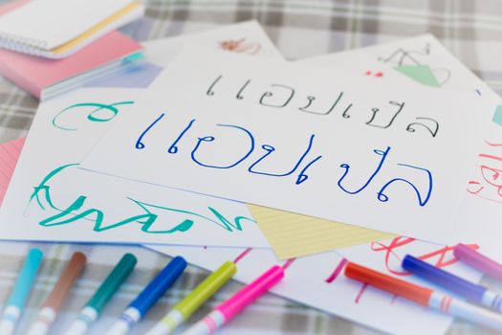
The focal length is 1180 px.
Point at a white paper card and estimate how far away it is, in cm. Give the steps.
Pixel: (301, 142)
Edges: (120, 122), (470, 162)
Size in pixels = √((470 − 120)² + (162 − 122)²) = 352 px
Physical size ≈ 26.4 cm
Distance = focal length × physical size ÷ size in pixels = 1180 × 26.4 ÷ 352 = 88.5 cm
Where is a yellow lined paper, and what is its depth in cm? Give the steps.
Pixel: (308, 233)
Edges: (258, 225), (392, 236)
Size in pixels = √((392 − 258)² + (236 − 225)²) = 134 px
Physical size ≈ 9.2 cm
Distance = focal length × physical size ÷ size in pixels = 1180 × 9.2 ÷ 134 = 81.0 cm
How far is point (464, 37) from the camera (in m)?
1.039
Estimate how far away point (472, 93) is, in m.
0.952
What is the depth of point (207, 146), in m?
0.881
